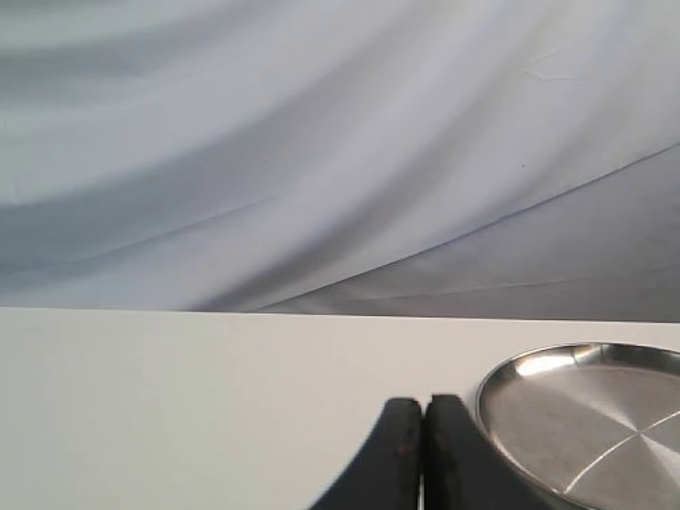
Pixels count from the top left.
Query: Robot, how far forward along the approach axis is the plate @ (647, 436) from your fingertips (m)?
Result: Approx. 0.312 m
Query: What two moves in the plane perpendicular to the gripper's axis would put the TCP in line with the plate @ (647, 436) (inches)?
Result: Right: 6.4 in, then down: 7.6 in
